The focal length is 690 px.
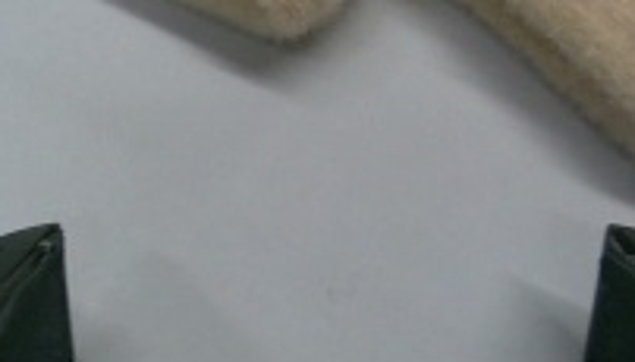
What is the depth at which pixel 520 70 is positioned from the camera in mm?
136

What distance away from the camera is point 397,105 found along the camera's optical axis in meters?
0.130

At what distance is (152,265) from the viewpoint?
0.109 metres

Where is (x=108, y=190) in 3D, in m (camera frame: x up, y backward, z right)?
(-0.002, -0.116, -0.036)

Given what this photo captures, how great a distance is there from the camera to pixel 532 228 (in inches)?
4.65

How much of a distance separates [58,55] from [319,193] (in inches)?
2.30

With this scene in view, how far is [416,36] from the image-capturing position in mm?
139

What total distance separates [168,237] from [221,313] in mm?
16

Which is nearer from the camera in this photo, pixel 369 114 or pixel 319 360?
pixel 319 360

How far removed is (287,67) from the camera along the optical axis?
5.22 inches

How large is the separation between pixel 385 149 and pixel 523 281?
0.033 m

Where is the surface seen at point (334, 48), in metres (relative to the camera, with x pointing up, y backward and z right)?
(0.026, -0.136, 0.003)

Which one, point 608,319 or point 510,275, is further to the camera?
point 510,275

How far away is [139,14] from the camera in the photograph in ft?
0.452

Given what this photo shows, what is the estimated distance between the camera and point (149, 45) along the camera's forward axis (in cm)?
13.4

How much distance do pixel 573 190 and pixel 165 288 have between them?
0.072m

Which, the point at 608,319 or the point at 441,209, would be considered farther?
the point at 441,209

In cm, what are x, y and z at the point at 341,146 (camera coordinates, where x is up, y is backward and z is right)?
(0.6, -12.4, 0.4)

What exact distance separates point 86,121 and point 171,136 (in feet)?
0.053

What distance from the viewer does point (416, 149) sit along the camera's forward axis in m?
0.125

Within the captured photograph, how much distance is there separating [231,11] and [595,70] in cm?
6.4
